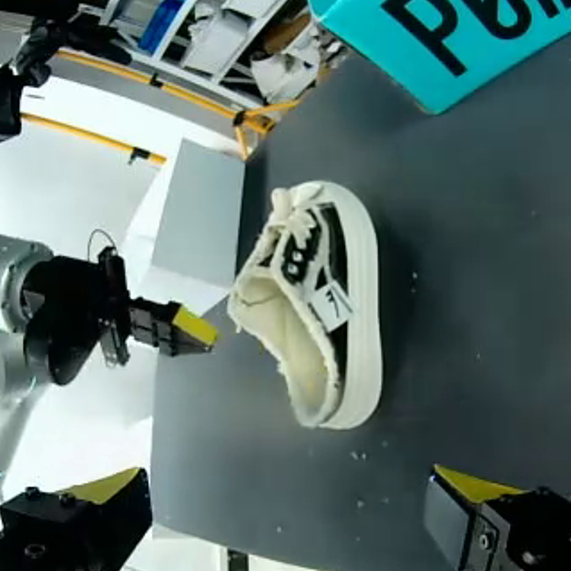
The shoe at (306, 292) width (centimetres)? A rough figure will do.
13
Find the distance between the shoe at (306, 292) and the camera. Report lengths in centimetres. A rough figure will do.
30
